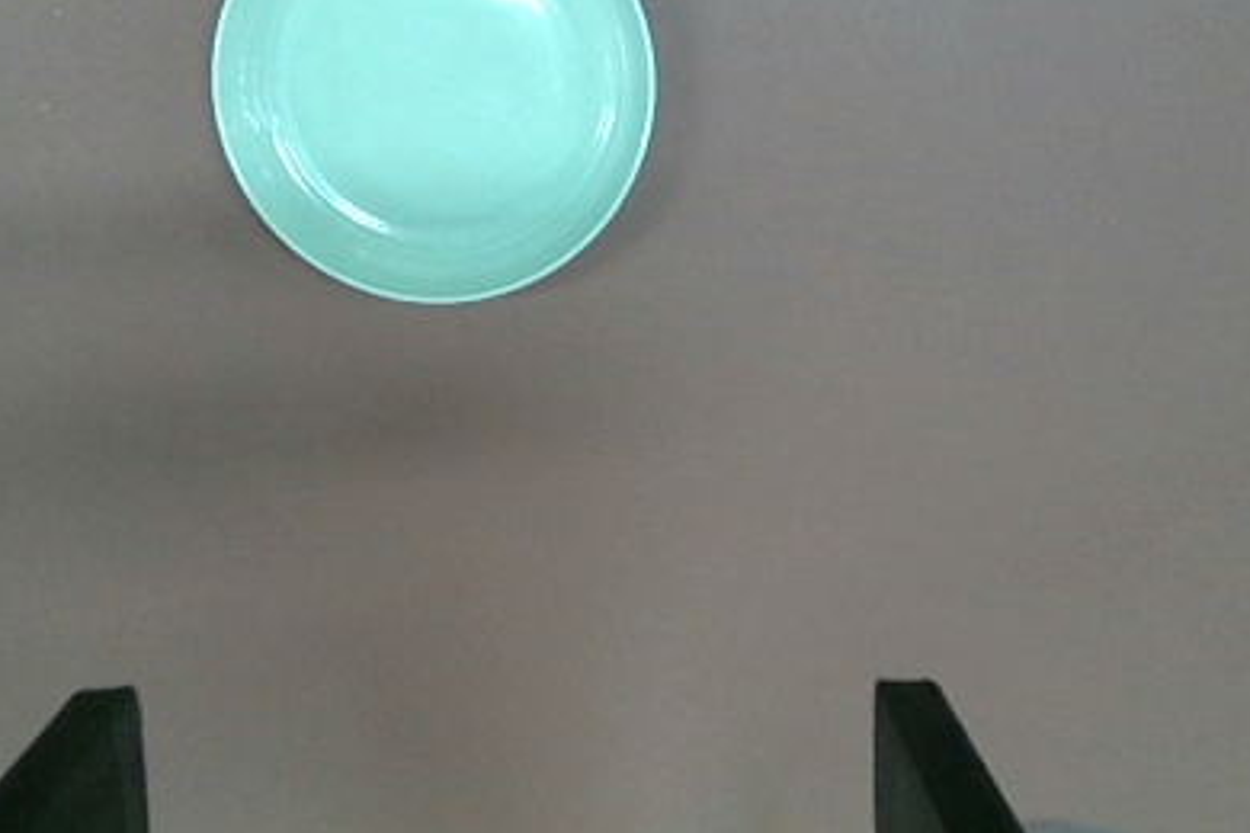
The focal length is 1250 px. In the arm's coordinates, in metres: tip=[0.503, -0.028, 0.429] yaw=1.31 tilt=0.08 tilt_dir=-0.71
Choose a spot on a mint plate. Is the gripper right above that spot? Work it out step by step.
Mint plate: at (434, 81)
Where the gripper would land: (587, 219)
Error right in the picture ≈ -0.072 m
Error up in the picture ≈ 0.063 m
Picture right, in the arm's axes = (cos(yaw), sin(yaw)) = (cos(1.31), sin(1.31)) = (0.258, 0.966)
Picture up, in the arm's axes = (-sin(yaw), cos(yaw)) = (-0.966, 0.258)
Move = error right × picture right + error up × picture up = -0.072 × (0.258, 0.966) + 0.063 × (-0.966, 0.258) = (-0.079, -0.053) m
Goal = tip + move = (0.503, -0.028) + (-0.079, -0.053) = (0.424, -0.081) m
Distance to move = √((-0.079)² + (-0.053)²) = 0.095 m
Lined up (within 0.02 m)? 0.095 ≥ 0.02, so no
